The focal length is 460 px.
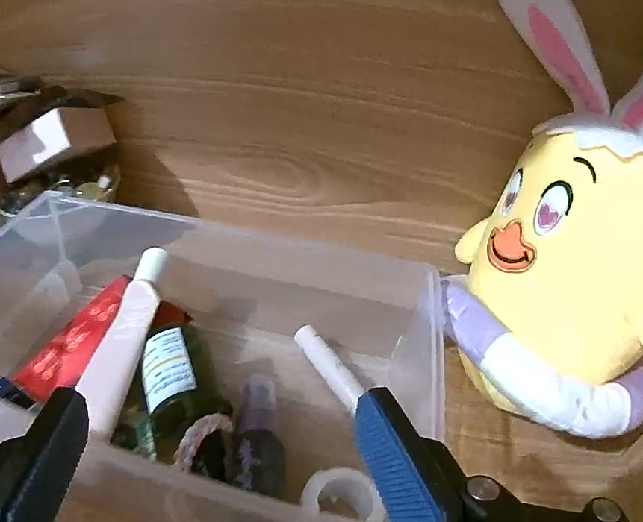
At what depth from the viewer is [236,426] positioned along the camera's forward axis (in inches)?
8.25

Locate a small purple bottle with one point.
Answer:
[261, 427]

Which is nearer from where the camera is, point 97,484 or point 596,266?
point 97,484

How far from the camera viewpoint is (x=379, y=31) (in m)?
0.289

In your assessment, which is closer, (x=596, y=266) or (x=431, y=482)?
(x=431, y=482)

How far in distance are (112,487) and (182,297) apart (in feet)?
0.519

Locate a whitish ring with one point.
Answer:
(342,491)

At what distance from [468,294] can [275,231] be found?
0.190 m

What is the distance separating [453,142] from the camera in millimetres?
324

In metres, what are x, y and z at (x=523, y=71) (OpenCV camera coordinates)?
(0.148, -0.130, 0.284)

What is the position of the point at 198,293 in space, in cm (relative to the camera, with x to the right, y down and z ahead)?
(-8.1, 2.1, 29.6)

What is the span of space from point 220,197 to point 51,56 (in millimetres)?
201

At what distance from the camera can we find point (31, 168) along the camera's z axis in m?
0.297

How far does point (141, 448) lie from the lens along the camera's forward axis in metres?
0.203

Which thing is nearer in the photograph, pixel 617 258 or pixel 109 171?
pixel 617 258

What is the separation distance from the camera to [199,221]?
0.865 feet

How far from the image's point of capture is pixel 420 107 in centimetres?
31.4

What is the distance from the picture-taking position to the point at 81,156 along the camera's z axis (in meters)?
0.338

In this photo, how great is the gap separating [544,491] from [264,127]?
1.039ft
